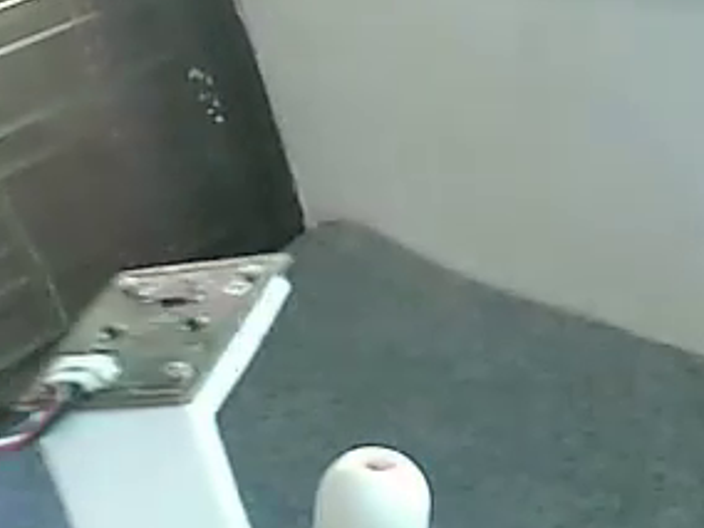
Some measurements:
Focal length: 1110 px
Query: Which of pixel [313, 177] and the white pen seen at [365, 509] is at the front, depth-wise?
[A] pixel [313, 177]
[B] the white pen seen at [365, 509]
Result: [B]
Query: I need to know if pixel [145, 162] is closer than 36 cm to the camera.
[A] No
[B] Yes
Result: [A]
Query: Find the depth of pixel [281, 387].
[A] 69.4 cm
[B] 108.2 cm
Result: [A]
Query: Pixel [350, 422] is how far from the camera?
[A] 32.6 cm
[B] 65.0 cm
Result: [B]
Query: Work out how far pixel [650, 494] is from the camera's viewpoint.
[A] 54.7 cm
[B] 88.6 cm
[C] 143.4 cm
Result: [A]
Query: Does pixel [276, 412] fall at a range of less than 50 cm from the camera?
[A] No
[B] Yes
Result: [A]
